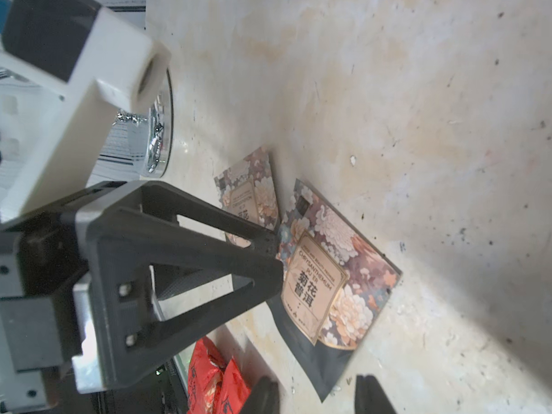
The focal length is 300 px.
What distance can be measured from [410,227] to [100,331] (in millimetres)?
124

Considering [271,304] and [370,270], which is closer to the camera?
[370,270]

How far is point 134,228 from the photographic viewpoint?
125mm

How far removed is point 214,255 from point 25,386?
0.071 m

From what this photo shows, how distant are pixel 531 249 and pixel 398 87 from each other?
0.074m

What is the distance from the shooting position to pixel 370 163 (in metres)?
0.134

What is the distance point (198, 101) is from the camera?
30.4 cm

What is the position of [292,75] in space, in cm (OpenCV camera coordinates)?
(1.1, -7.2, 18.0)

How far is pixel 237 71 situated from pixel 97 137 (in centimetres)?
12.6

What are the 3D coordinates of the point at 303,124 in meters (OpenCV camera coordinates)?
(0.017, -0.044, 0.174)

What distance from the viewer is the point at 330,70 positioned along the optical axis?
15.4cm

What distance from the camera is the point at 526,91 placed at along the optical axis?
0.083 m

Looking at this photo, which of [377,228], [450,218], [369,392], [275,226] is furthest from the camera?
[275,226]

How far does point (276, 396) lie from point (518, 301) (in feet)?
0.261

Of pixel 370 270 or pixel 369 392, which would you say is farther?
pixel 370 270

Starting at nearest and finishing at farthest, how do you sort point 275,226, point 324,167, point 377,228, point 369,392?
point 369,392 → point 377,228 → point 324,167 → point 275,226

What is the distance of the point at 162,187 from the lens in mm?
169

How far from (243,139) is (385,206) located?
0.446ft

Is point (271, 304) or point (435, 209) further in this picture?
point (271, 304)

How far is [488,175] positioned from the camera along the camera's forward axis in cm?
9.3

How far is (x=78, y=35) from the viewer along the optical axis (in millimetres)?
116

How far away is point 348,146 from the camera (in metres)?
0.145

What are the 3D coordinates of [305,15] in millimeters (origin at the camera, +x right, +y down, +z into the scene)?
(18, -99, 168)
